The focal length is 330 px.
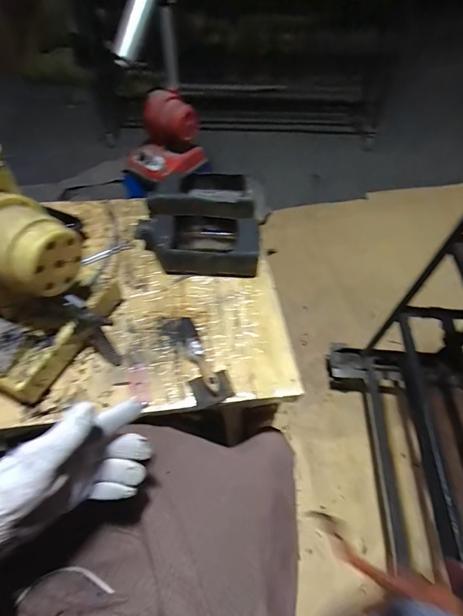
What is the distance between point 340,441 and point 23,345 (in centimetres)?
83.9

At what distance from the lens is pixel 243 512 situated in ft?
1.402

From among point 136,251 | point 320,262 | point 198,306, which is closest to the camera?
point 198,306

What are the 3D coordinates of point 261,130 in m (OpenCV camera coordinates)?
(0.174, -1.013, 1.893)

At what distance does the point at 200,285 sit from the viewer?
61.2cm

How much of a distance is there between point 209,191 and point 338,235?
0.812 metres

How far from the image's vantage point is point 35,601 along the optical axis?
0.340m

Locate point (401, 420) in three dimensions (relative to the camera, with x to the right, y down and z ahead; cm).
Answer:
(49.2, 32.7, 95.9)

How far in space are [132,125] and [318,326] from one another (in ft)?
4.698

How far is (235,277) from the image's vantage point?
615 millimetres

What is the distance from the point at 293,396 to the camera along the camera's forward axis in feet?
1.622

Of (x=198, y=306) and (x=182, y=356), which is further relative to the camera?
(x=198, y=306)

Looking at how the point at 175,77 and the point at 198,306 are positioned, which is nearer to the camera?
the point at 198,306

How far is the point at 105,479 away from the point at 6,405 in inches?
9.06

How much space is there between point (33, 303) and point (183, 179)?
380mm

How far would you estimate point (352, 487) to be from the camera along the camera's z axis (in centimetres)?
86.4

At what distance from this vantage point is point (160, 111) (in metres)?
0.877

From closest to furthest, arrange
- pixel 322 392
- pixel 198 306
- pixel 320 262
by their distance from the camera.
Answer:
pixel 198 306 → pixel 322 392 → pixel 320 262

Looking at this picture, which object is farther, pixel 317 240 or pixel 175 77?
pixel 317 240

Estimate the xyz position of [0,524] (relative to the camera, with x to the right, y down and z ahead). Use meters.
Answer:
(-0.173, 0.163, 0.249)

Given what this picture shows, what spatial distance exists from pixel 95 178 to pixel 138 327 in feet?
3.827

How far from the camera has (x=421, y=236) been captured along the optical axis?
4.095 feet

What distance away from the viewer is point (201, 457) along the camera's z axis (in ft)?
1.569
